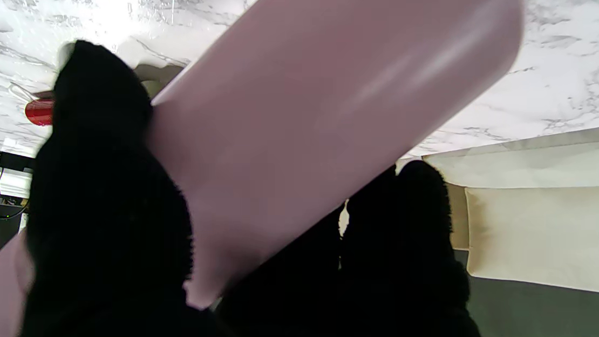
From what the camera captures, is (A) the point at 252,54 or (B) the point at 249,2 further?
(B) the point at 249,2

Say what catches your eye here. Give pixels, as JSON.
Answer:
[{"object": "black glove", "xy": [108, 216]}]

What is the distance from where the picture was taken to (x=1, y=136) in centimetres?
57.5

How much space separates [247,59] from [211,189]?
3.8 cm

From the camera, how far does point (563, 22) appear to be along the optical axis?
180 mm

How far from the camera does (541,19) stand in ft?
0.590

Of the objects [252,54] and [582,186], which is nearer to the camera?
[252,54]

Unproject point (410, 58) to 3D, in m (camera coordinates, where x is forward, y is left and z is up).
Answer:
(0.082, -0.030, 0.030)

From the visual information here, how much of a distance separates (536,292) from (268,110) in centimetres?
52.6

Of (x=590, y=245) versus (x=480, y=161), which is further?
(x=480, y=161)

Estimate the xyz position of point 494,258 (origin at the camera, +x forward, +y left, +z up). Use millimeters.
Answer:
(459, -306, -141)

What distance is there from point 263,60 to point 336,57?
0.020 metres

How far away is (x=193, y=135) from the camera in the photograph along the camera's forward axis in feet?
0.272

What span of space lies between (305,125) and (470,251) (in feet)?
1.671

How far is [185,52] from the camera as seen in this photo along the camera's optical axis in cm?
25.1

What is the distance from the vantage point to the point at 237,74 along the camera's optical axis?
83 millimetres

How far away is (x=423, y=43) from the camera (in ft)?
0.266

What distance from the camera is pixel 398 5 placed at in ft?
0.257
